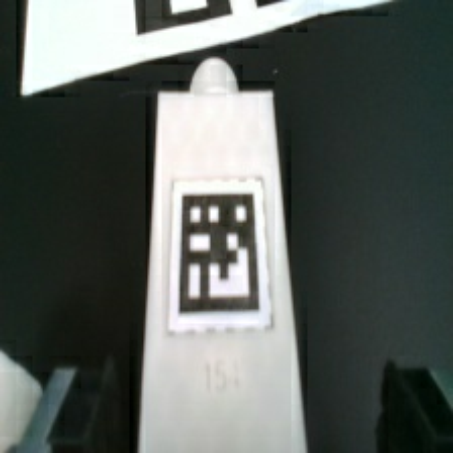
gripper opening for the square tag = 24 mm
